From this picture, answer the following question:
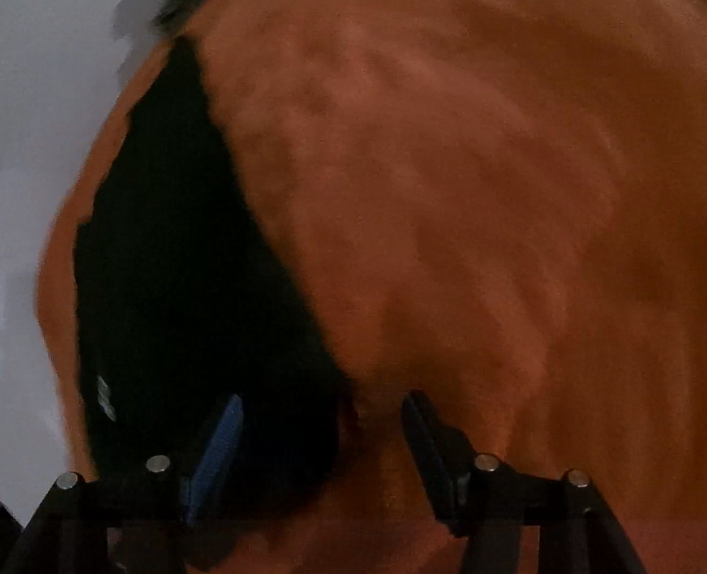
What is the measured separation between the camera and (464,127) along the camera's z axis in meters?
0.133

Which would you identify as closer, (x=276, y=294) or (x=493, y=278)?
(x=493, y=278)

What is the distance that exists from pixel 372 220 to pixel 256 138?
0.406 ft

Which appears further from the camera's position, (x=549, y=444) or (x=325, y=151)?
(x=325, y=151)

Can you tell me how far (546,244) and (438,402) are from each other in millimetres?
75

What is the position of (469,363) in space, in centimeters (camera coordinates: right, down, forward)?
(4.4, 2.8, 11.6)

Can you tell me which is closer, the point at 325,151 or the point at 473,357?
the point at 473,357

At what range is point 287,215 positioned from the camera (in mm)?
178

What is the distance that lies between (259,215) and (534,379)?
0.557ft

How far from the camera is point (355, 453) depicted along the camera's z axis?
0.134m

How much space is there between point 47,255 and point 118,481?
42.53 inches

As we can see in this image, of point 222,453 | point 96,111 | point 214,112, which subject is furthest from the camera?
point 96,111

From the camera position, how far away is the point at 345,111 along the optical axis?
169mm

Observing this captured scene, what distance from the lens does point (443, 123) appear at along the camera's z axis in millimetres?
138

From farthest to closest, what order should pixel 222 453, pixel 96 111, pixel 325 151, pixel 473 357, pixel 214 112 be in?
pixel 96 111, pixel 214 112, pixel 325 151, pixel 473 357, pixel 222 453

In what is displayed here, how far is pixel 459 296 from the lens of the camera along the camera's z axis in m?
0.121

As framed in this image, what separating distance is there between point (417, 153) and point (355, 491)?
157 mm

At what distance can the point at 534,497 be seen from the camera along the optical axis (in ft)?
0.203

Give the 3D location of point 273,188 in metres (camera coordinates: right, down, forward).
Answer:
(-0.047, -0.060, 0.190)

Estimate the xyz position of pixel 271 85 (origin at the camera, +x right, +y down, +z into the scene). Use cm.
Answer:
(-5.9, -15.8, 21.6)

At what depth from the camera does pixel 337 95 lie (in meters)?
0.175

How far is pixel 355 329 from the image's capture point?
144 millimetres

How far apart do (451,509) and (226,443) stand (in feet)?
0.235
